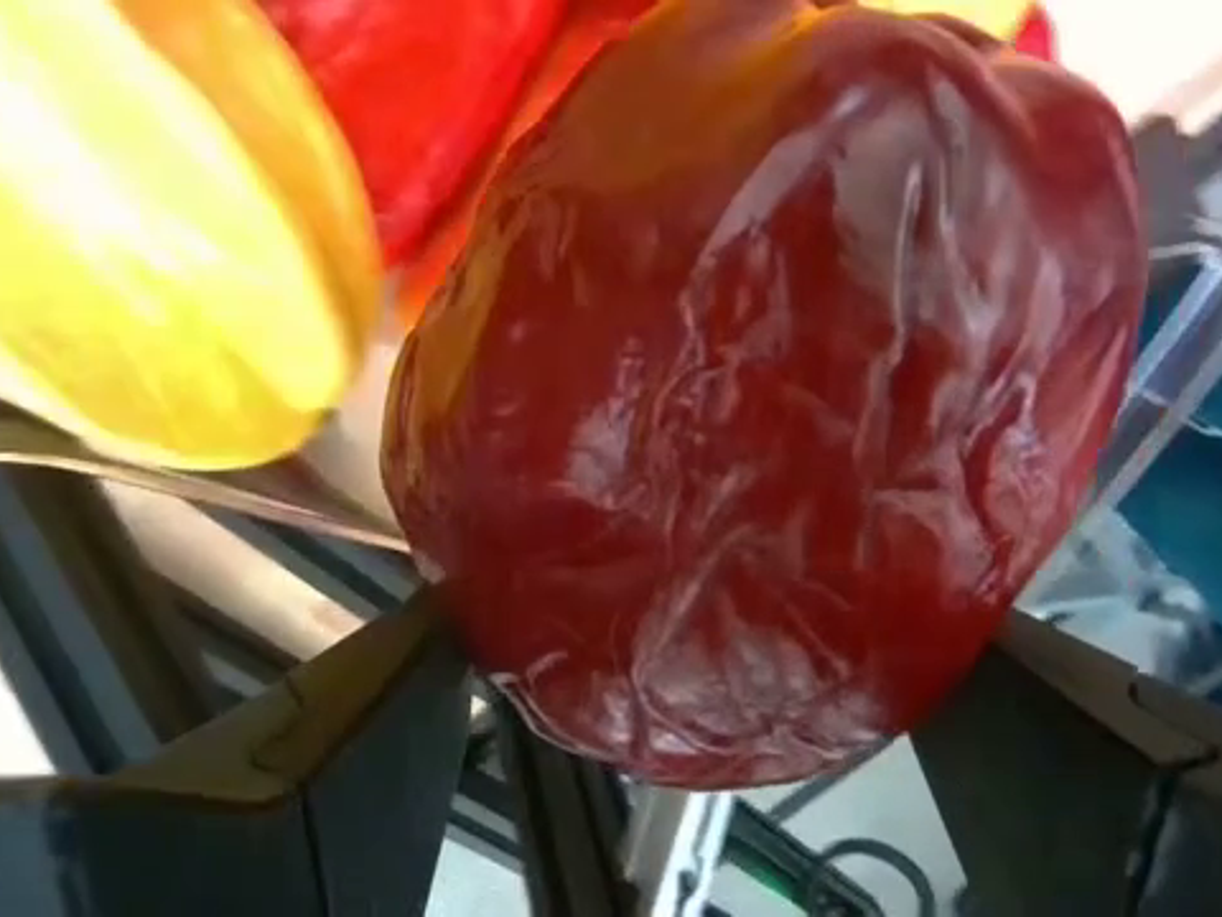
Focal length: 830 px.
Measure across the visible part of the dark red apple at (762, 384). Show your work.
Actual size ≈ 6.7 cm
Opposite edges: (469, 238), (1061, 534)
Size in the image = √((1061 − 469)² + (534 − 238)²) = 662 px
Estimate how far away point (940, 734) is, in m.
0.090
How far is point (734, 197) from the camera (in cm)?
7.0
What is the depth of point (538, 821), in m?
0.233
